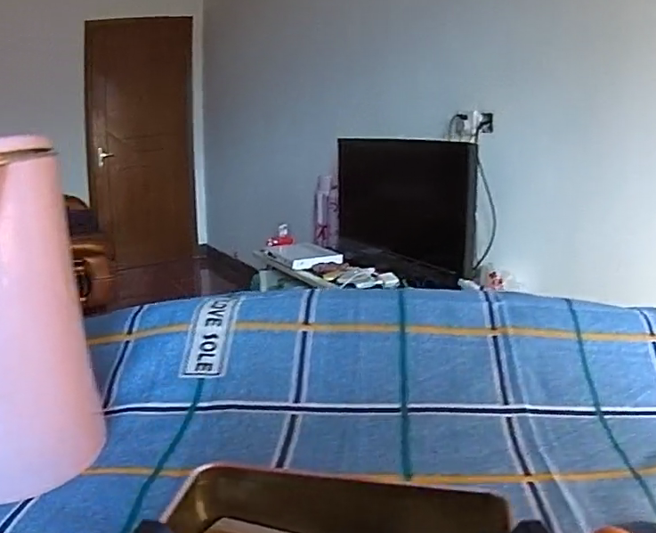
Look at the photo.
1. camera to the tin at (355, 491) distance pls
Report lengths in m. Answer in a sentence.
The tin at (355, 491) sits about 0.24 m away.
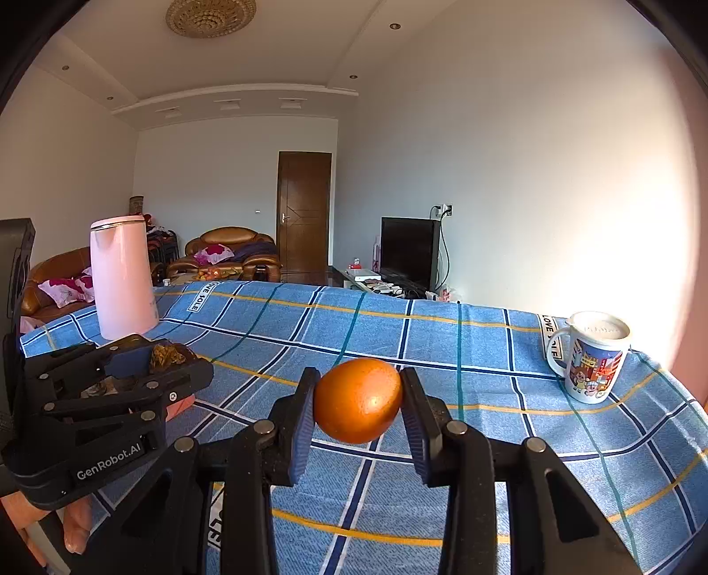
2. camera to the surface at (429, 256) distance pls
Report lengths in m. Answer in a sentence.
The surface at (429, 256) sits about 1.59 m away.
